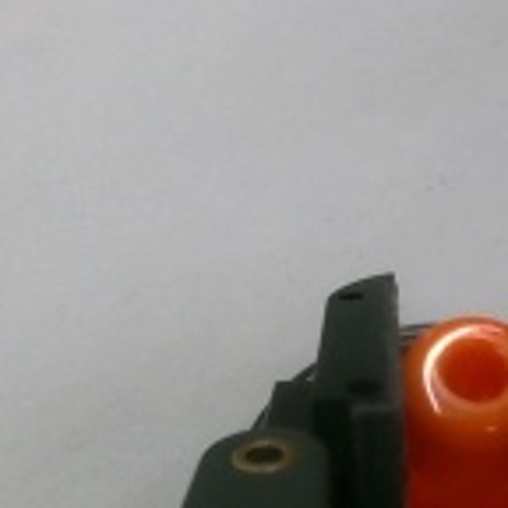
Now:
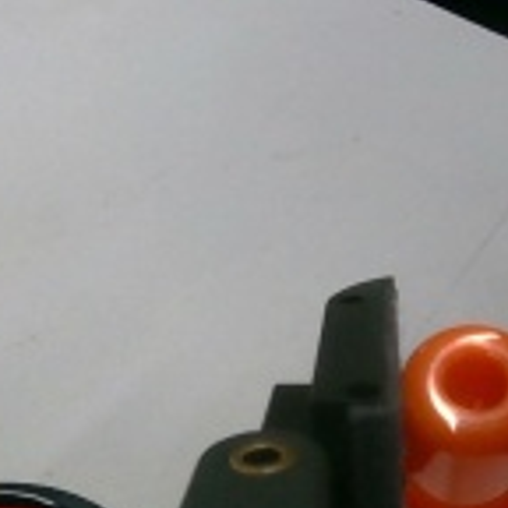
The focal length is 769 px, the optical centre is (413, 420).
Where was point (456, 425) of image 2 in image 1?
moved
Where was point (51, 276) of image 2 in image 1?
[453, 115]
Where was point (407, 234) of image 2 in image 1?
out of view
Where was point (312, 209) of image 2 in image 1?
out of view
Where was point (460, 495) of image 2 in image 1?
moved
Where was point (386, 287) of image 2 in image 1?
on the gripper
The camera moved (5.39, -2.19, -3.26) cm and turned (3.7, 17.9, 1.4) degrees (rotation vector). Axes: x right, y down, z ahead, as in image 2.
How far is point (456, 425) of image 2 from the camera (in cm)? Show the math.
In image 1: it moved, so can't triangulate
Depth by eye ≈ 9.7 cm
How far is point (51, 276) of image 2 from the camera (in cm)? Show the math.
In image 1: (453, 115)
Lens distortion: small
Corrected for the turn = (453, 115) rotated by (-3.7, -17.9, -1.4) degrees = (203, 164)
Shift in x = 203 - 51 = 152 px
Pixels from centre = 203 - 413 = -210 px
Depth = (focal length * move right - pixels from centre * move ahead) / shift = (769 * 5.39 - (-210) * (-3.26)) / 152 = (4144.91 - 684.6) / 152 = 3460.31 / 152 = 22.8 cm
